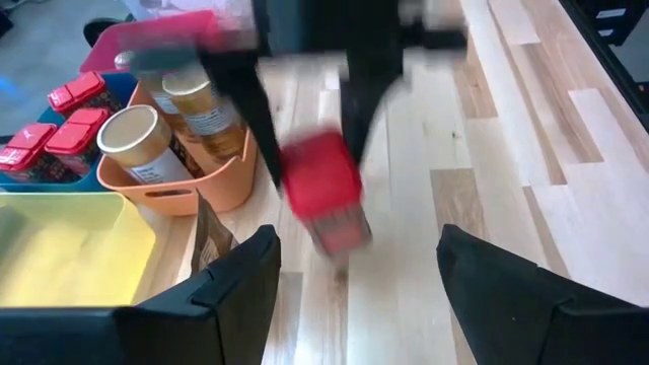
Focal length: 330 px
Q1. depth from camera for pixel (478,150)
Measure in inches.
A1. 14.6 inches

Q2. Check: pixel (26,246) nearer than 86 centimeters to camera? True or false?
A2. true

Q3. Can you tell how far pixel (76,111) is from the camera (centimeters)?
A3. 40.5 centimeters

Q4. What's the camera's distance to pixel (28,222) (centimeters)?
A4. 38.6 centimeters

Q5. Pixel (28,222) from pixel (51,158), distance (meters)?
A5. 0.086 meters

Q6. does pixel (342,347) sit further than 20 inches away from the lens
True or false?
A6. false

